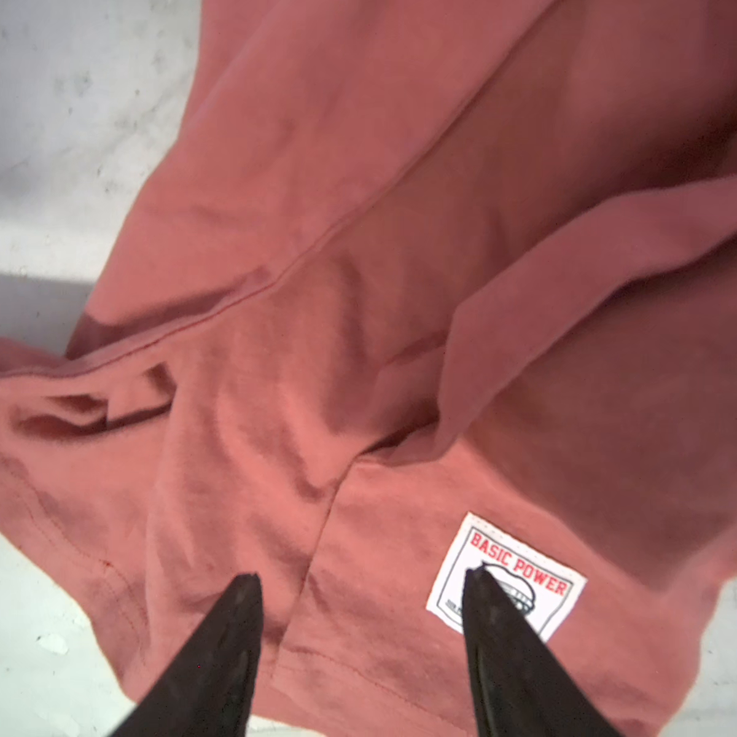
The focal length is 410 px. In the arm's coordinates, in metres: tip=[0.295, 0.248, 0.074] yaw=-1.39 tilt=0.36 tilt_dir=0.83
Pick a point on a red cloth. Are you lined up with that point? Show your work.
Red cloth: pixel (322, 385)
Spot straight below the gripper: (394, 487)
Error right in the image ~ -0.025 m
Error up in the image ~ 0.035 m
Image right, in the arm's axes = (cos(yaw), sin(yaw)) = (cos(-1.39), sin(-1.39)) = (0.180, -0.984)
Image up, in the arm's axes = (-sin(yaw), cos(yaw)) = (0.984, 0.180)
Move = error right * image right + error up * image up = -0.025 * (0.180, -0.984) + 0.035 * (0.984, 0.180) = (0.030, 0.031) m
New position = tip + move = (0.295, 0.248) + (0.030, 0.031) = (0.325, 0.279) m
Length of the move = sqrt(0.030**2 + 0.031**2) = 0.043 m
Lined up (within 0.02 m)? 0.043 >= 0.02, so no
